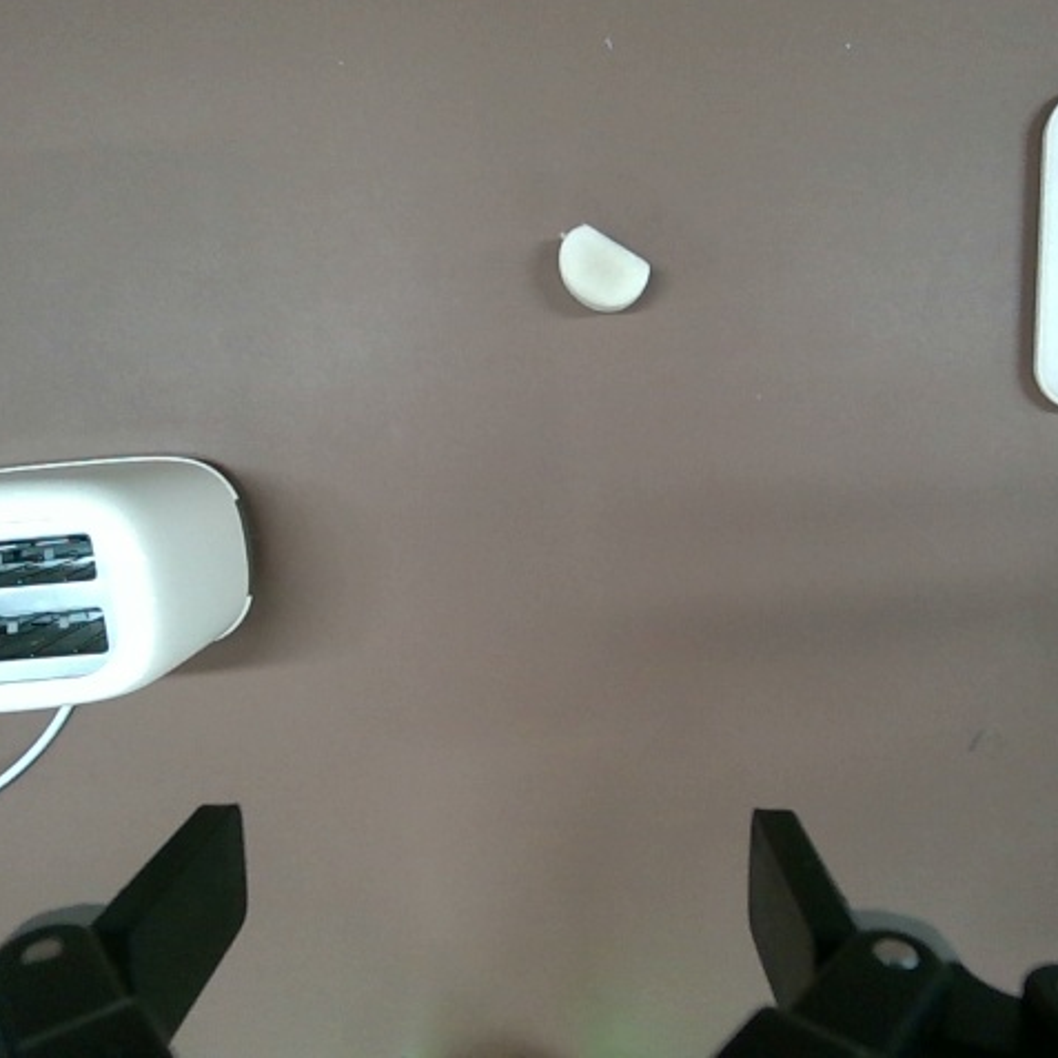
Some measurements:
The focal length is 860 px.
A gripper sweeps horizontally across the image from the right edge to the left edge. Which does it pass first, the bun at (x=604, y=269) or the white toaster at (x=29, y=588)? the bun
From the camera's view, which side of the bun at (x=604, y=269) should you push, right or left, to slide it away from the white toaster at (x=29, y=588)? left
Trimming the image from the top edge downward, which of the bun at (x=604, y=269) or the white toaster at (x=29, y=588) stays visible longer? the white toaster
